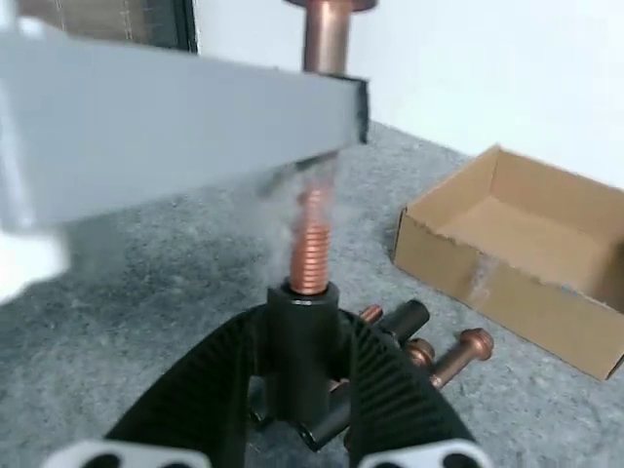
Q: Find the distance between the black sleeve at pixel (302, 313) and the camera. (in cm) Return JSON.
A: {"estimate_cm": 11}
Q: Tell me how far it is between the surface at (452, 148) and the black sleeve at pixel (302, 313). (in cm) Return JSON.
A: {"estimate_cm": 44}
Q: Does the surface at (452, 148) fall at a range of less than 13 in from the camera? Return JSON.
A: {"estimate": false}
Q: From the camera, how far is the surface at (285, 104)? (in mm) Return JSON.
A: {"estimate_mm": 81}
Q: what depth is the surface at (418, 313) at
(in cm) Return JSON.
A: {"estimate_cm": 27}
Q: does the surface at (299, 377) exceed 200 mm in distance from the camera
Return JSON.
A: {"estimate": false}
